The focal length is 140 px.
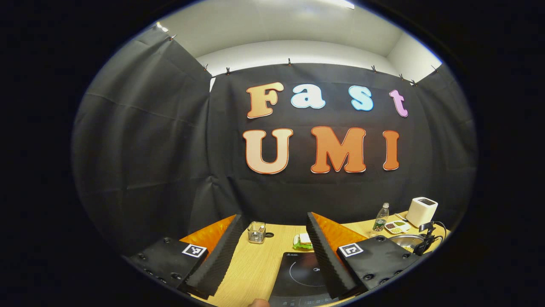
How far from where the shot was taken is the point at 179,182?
611mm

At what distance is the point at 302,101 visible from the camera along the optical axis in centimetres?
83.1

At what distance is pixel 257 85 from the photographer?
0.912 meters

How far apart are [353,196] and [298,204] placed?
1.200 feet

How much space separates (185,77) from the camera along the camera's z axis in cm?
60.8

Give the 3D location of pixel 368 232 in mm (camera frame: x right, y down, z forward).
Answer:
(507, 459, 469)

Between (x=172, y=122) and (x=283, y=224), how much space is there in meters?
0.983

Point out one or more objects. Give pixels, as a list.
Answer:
- cooktop (298, 273)
- pot (405, 242)

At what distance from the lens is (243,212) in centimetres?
88.2

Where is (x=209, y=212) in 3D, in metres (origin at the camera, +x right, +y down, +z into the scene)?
(-0.433, 0.447, 0.790)

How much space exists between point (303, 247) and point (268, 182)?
1.628ft

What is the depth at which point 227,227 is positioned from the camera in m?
0.109

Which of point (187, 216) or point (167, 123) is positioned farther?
point (187, 216)

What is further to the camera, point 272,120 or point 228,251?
point 272,120

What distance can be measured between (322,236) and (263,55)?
55.49 inches

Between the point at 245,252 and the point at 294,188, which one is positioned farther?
the point at 294,188

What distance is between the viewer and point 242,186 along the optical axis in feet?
2.884

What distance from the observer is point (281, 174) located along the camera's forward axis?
2.713 ft
